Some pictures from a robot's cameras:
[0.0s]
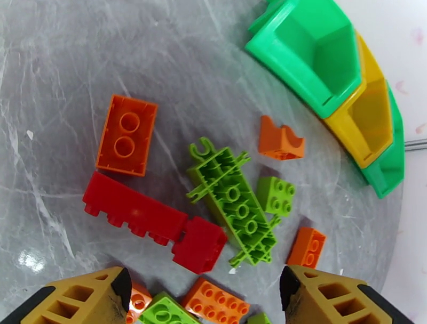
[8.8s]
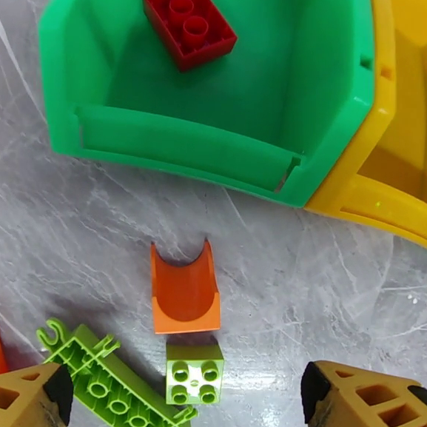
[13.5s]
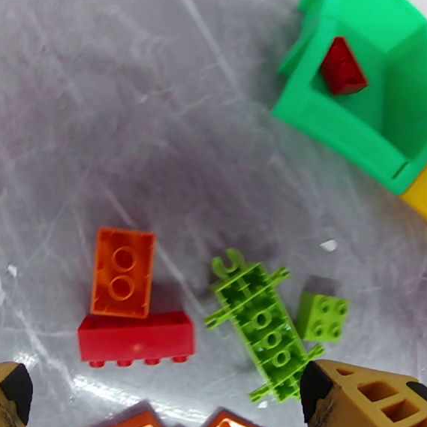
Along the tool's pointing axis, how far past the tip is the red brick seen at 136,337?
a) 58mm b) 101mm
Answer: a
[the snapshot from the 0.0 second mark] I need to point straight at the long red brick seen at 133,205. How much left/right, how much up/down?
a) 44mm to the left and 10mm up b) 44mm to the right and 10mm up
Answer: a
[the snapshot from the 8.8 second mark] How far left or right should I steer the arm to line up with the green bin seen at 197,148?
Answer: 2mm to the right
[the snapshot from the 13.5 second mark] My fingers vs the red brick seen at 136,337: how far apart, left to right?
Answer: 19mm to the left
